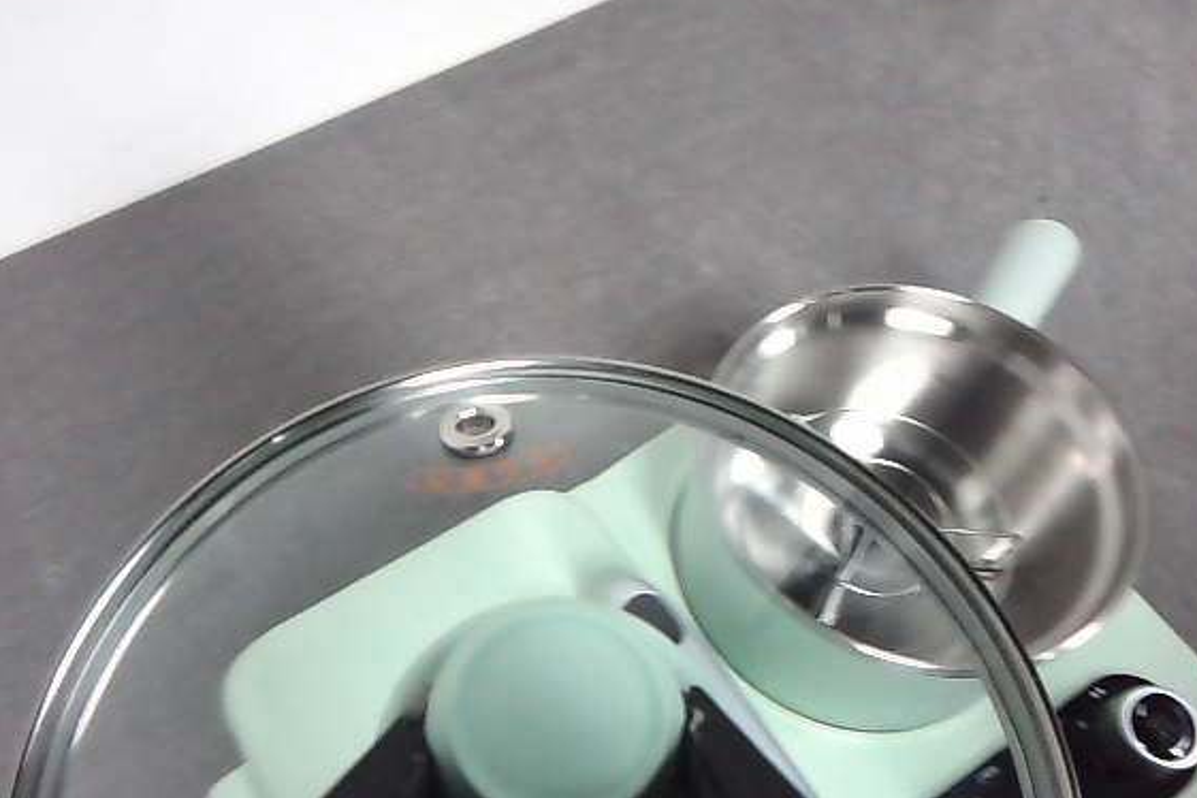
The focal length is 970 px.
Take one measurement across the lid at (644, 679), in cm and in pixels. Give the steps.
Physical span: about 15.1 cm
Endpoints: (54, 679), (1035, 679)
Apparent span = 1035 - 54 = 981 px
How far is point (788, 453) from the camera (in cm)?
17.2
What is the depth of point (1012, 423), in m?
0.39
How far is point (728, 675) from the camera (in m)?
0.39
